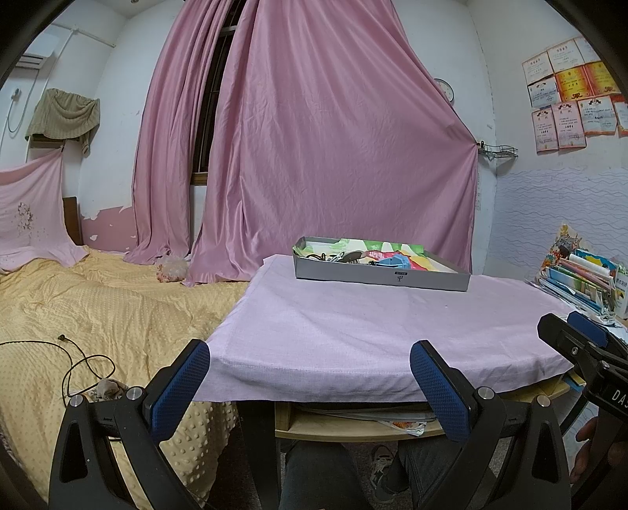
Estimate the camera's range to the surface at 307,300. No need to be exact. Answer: Roughly 318 mm.
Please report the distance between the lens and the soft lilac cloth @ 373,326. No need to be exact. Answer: Roughly 266 mm.
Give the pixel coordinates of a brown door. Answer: Not found.
